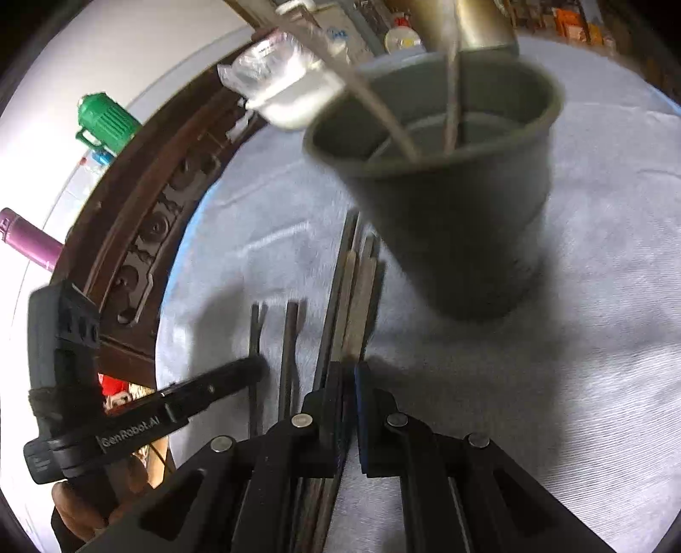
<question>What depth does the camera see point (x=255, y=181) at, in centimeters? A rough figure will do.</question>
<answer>The range from the camera to point (x=255, y=181) is 32 centimeters.</answer>
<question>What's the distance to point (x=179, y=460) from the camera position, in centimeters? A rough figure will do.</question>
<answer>The camera is separated from point (x=179, y=460) by 18 centimeters.</answer>
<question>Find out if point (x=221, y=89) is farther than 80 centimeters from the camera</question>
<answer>No.</answer>
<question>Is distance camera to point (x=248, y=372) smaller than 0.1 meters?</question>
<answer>No.</answer>
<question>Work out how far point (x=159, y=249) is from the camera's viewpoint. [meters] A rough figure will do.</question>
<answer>In camera coordinates, point (x=159, y=249) has a depth of 0.37 meters.</answer>
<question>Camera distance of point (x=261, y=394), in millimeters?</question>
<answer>Along the camera's viewing axis, point (x=261, y=394) is 166 millimeters out.</answer>
